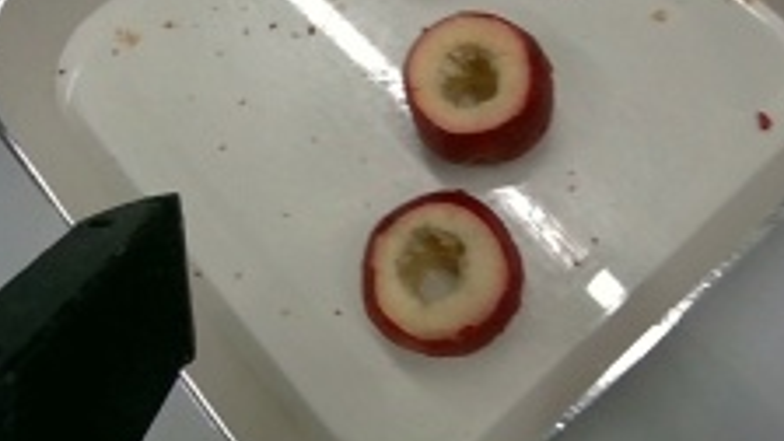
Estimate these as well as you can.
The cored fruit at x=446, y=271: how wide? About 28 millimetres
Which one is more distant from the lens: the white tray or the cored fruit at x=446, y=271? The white tray
